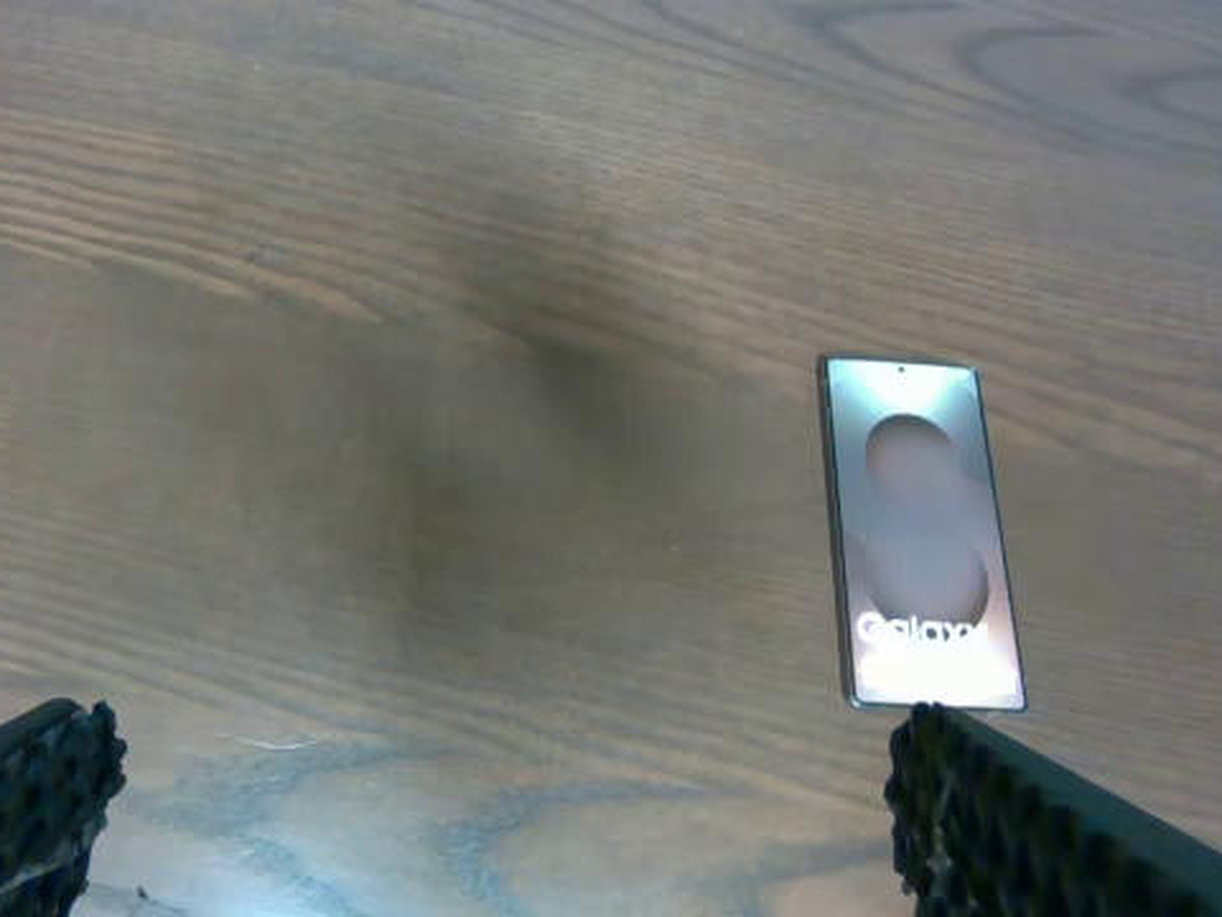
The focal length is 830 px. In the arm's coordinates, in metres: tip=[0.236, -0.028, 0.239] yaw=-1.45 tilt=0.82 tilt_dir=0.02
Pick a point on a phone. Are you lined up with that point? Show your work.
Phone: pixel (920, 564)
Where the gripper would land if lowered vertically: (434, 767)
Gap right in the image ≈ 0.216 m
Gap up in the image ≈ 0.087 m
Image right, in the arm's axes = (cos(yaw), sin(yaw)) = (cos(-1.45), sin(-1.45)) = (0.121, -0.993)
Image up, in the arm's axes = (-sin(yaw), cos(yaw)) = (0.993, 0.121)
Move = gap right × image right + gap up × image up = 0.216 × (0.121, -0.993) + 0.087 × (0.993, 0.121) = (0.113, -0.204) m
Target = tip + move = (0.236, -0.028) + (0.113, -0.204) = (0.349, -0.232) m
Length of the move = √(0.113² + (-0.204)²) = 0.233 m
Lined up (within 0.02 m)? 0.233 ≥ 0.02, so no
